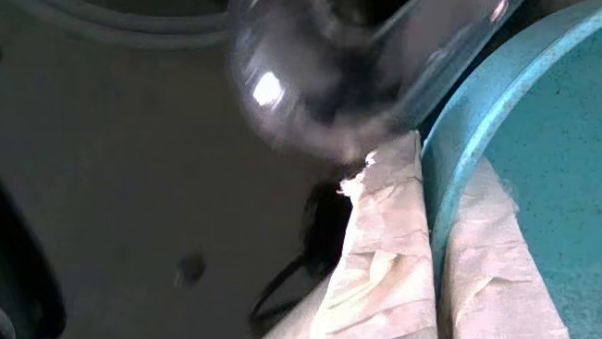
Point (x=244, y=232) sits 21.1 centimeters from the camera.
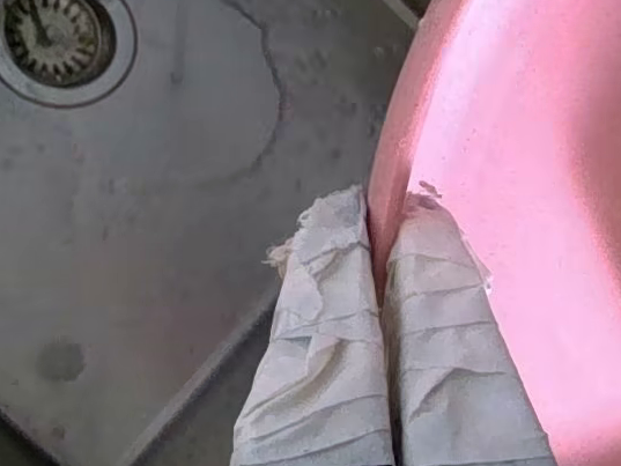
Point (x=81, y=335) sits 55.1 centimeters from the camera.
